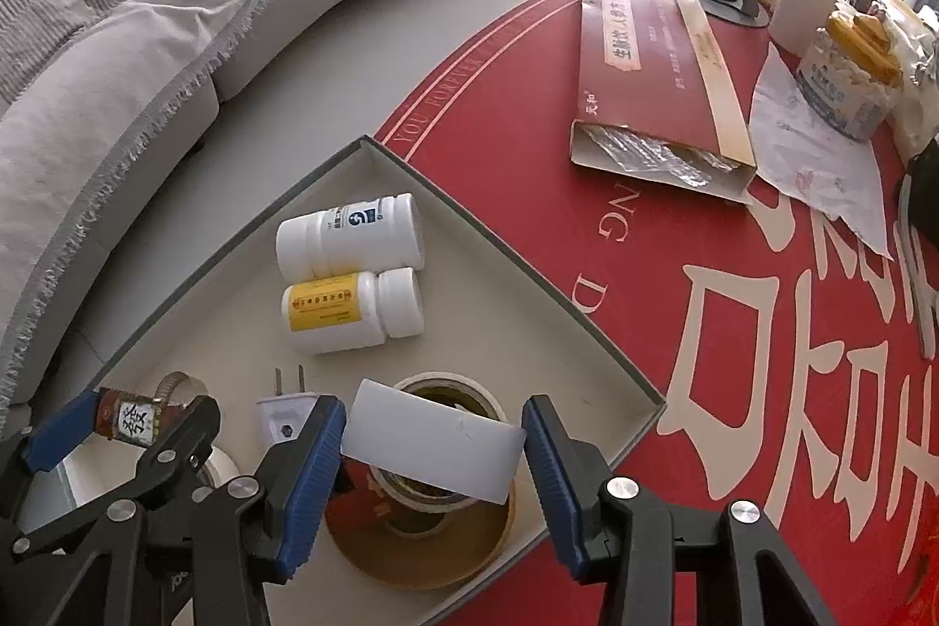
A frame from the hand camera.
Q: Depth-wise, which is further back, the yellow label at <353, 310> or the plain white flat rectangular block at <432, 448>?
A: yellow label
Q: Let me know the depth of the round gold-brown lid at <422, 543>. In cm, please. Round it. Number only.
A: 16
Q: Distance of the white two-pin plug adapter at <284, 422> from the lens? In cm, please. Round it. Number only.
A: 18
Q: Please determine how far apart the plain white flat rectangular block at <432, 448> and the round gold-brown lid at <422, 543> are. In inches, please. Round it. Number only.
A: 3
